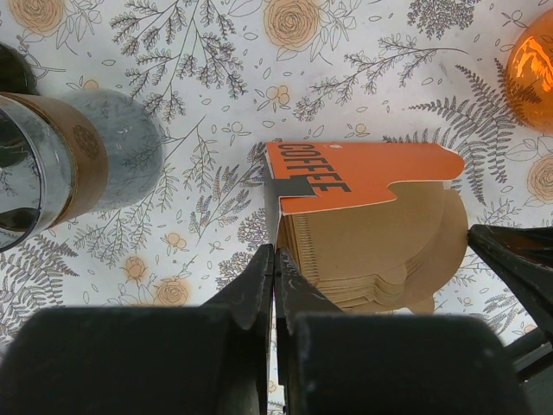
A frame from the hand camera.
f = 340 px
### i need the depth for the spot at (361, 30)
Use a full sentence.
The z-distance from the camera to the spot at (361, 30) is 240 millimeters.

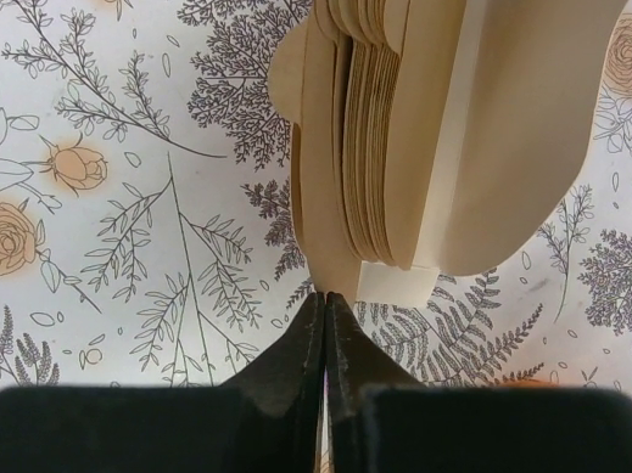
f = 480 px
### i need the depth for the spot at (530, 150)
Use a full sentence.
The z-distance from the camera to the spot at (530, 150) is 126 millimeters.

